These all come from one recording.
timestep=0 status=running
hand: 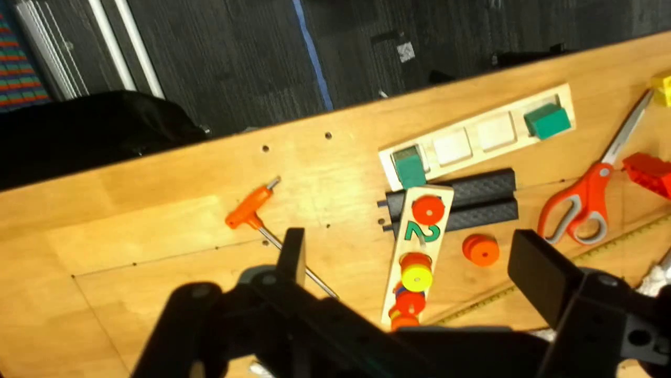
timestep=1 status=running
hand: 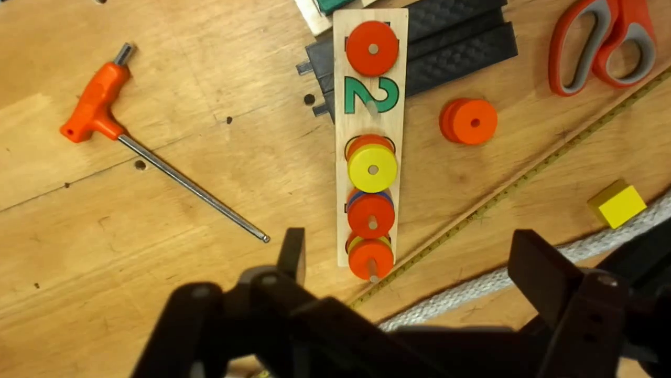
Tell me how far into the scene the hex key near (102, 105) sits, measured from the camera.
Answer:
~30.6 cm
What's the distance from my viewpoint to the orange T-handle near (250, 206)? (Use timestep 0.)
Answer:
~48.7 cm
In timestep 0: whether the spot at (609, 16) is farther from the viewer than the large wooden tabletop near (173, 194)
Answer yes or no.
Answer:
yes
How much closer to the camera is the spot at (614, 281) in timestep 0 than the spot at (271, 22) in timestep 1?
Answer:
18.5 cm
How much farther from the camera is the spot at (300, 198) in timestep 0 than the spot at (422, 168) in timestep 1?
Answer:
15.8 cm
